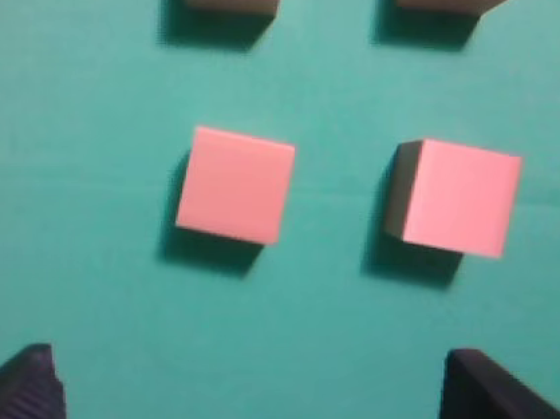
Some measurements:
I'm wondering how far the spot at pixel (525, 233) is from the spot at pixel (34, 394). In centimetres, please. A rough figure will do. 18cm.
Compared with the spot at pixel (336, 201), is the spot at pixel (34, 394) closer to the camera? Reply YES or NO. YES.
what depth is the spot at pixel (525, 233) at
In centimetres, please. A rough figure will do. 23cm.
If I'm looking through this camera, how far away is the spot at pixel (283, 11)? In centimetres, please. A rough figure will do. 22cm.
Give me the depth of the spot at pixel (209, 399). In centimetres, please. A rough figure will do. 23cm.
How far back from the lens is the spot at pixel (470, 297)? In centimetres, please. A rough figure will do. 23cm.
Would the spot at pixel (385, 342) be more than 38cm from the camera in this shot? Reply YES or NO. NO.
